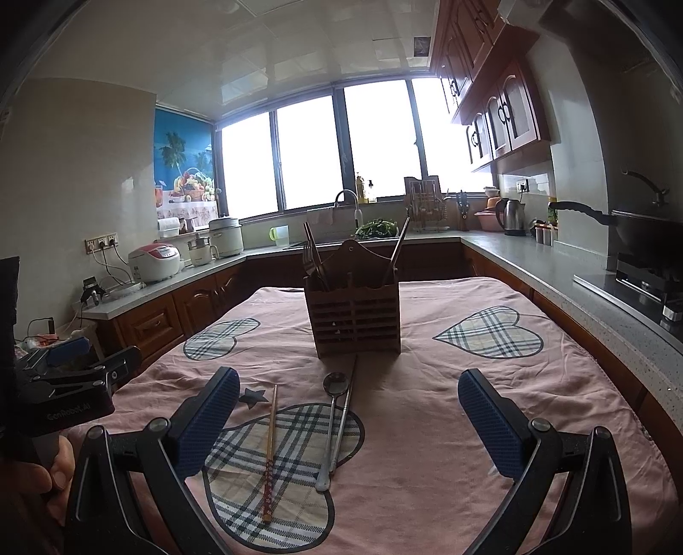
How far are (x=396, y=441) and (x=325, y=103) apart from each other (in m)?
2.650

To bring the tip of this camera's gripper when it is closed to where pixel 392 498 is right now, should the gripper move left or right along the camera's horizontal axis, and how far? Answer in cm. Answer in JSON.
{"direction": "right", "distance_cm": 3.9}

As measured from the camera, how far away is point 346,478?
0.676 ft

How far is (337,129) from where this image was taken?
6.764 ft

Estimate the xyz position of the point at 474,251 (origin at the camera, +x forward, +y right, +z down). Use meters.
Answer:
(1.164, 0.617, -0.200)

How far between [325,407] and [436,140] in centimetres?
234.6

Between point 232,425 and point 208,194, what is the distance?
2590 mm

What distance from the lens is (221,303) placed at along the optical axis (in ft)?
4.898

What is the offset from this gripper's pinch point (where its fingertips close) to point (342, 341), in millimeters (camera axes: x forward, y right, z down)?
(302, -8, 44)

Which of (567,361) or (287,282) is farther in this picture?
(287,282)

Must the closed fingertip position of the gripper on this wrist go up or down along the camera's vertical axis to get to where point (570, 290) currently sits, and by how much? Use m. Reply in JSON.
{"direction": "up", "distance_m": 0.042}

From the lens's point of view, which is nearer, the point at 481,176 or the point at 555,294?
the point at 555,294

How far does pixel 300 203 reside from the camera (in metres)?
2.357

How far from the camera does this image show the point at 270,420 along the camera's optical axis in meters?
0.290

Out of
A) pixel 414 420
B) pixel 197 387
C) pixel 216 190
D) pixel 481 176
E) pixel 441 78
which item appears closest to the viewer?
pixel 414 420

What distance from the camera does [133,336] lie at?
2.808 ft

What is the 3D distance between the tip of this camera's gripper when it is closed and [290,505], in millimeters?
170

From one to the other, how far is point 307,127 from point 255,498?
2.649 meters

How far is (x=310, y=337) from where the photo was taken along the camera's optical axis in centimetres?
52.2

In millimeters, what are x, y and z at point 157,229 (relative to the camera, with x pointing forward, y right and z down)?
(1523, -1391, -469)

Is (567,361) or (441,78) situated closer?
(567,361)

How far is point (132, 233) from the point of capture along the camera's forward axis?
128.8 centimetres

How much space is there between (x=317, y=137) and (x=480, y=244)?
6.061ft

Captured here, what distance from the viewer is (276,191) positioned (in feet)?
7.662

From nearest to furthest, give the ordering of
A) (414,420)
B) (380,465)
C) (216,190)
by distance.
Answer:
(380,465)
(414,420)
(216,190)

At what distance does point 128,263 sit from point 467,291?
181.2 cm

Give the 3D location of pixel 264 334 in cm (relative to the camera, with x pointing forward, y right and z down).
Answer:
(54.5, -17.9, 8.9)
